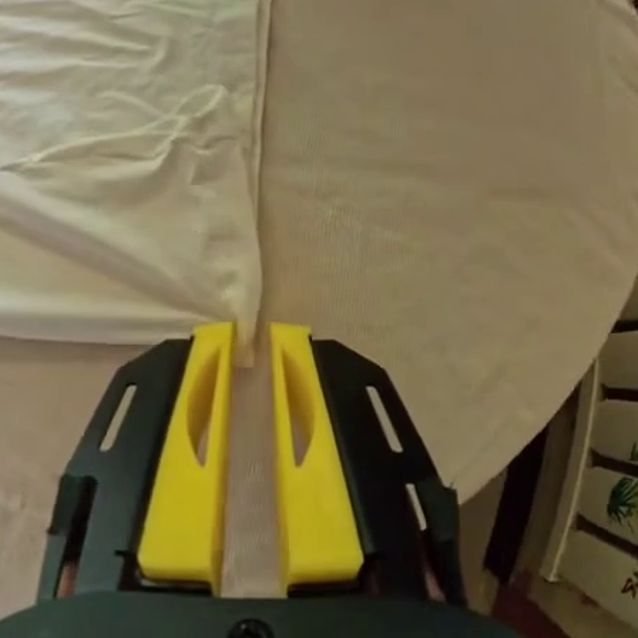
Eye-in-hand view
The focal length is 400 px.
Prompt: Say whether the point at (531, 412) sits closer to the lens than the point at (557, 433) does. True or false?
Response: True

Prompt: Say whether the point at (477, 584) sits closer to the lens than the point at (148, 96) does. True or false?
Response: False

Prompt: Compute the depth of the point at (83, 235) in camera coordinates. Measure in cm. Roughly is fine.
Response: 19 cm or so.

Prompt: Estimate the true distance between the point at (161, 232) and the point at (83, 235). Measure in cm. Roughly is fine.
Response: Close to 5 cm.

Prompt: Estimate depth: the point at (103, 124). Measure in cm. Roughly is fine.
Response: 20 cm from the camera.

